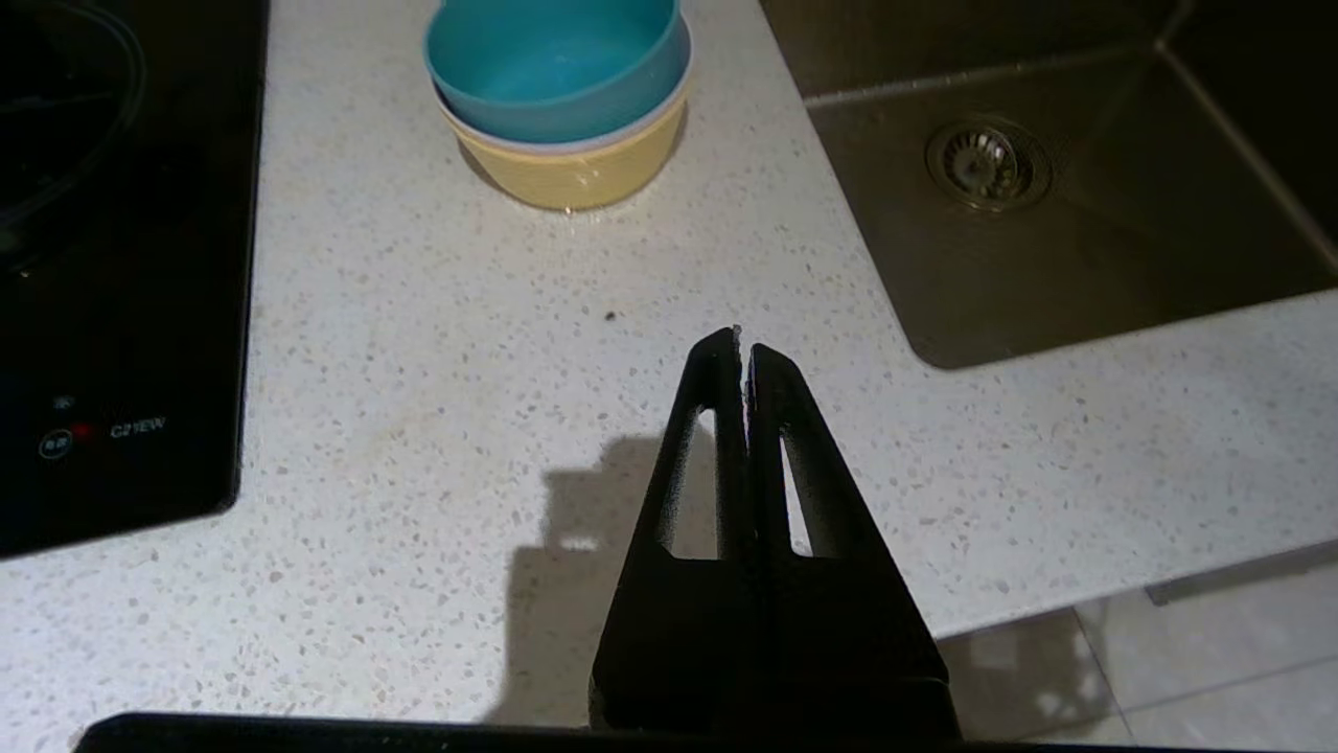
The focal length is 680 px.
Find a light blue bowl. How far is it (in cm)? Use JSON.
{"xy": [555, 69], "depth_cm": 34.1}
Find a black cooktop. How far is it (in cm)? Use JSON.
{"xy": [128, 71], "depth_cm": 37.4}
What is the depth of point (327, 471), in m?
0.277
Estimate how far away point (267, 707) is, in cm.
24.0
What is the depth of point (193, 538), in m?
0.266
